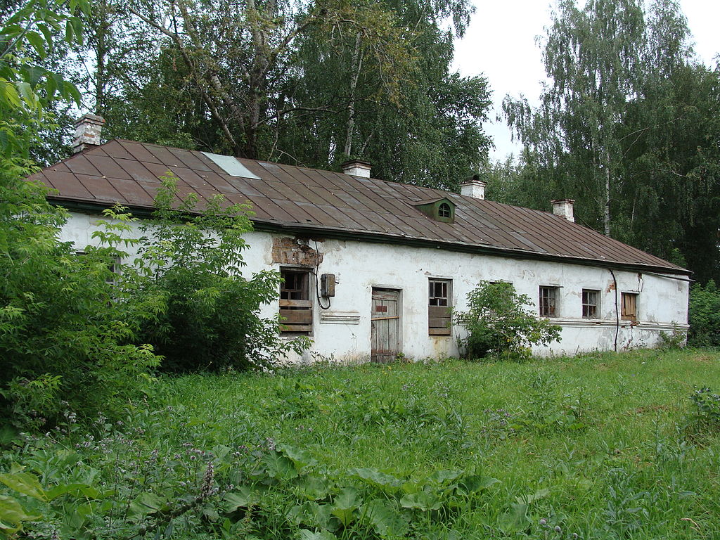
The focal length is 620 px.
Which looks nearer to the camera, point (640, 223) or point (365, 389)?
point (365, 389)

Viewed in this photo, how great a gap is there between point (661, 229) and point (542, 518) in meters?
26.8

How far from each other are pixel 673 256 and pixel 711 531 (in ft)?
84.1

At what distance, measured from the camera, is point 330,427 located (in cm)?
581

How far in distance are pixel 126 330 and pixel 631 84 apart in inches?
1070

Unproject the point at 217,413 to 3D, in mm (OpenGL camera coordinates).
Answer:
(-1428, -1435, -6184)

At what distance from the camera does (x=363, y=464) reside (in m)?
4.64

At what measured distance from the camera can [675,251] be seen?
25.8 m

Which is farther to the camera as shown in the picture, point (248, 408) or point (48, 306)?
point (248, 408)

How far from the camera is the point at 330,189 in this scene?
15.7 m

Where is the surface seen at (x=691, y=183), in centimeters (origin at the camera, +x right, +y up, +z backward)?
(1362, 357, -2533)

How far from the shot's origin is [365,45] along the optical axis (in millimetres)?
21219

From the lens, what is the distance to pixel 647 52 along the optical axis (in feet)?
90.6

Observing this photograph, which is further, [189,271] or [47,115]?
[189,271]

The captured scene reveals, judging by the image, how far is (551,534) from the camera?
3186 millimetres

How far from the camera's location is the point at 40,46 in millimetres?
2422

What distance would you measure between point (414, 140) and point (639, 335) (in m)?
10.6

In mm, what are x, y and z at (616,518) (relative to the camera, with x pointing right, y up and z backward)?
(1483, -1438, -3566)

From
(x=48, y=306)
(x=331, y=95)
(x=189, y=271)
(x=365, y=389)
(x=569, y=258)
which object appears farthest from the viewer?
(x=331, y=95)

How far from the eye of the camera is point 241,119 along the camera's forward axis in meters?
22.4

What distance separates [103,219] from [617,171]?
2254 cm

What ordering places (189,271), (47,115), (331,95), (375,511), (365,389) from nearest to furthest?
(375,511) → (47,115) → (365,389) → (189,271) → (331,95)

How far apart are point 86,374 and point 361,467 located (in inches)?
105
